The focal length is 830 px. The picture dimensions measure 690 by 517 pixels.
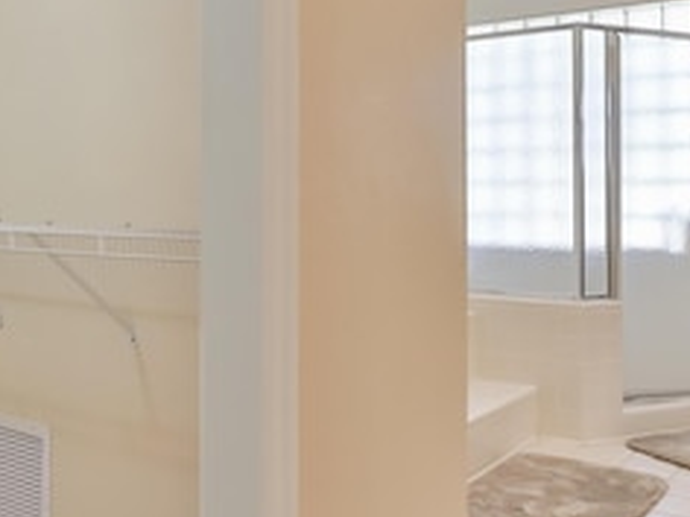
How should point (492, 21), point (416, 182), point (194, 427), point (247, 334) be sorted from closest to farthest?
point (247, 334)
point (416, 182)
point (194, 427)
point (492, 21)

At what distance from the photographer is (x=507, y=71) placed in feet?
12.4

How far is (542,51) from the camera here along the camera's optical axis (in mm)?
3718

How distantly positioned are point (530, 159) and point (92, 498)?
245 cm

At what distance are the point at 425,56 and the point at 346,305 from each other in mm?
494

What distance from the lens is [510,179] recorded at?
380 cm

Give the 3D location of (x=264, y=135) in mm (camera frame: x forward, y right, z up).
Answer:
(1107, -111, 168)

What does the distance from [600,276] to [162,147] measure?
7.79 feet

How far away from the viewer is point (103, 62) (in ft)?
6.51

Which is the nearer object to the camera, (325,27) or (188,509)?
(325,27)

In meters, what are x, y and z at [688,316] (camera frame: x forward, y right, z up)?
(3.98, 1.54, -0.25)

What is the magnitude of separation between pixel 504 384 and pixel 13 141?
2341 millimetres

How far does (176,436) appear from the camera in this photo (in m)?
1.93

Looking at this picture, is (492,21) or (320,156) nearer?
(320,156)

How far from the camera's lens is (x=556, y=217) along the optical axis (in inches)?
146

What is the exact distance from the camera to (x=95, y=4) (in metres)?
1.99

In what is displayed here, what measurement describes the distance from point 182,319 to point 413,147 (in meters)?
0.74

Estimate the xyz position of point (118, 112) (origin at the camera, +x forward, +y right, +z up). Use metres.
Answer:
(1.97, -0.56, 0.36)

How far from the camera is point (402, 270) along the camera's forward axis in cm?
145

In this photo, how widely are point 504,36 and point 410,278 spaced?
259 centimetres

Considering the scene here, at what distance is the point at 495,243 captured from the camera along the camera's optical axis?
383 centimetres

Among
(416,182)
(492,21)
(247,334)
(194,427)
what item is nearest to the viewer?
(247,334)
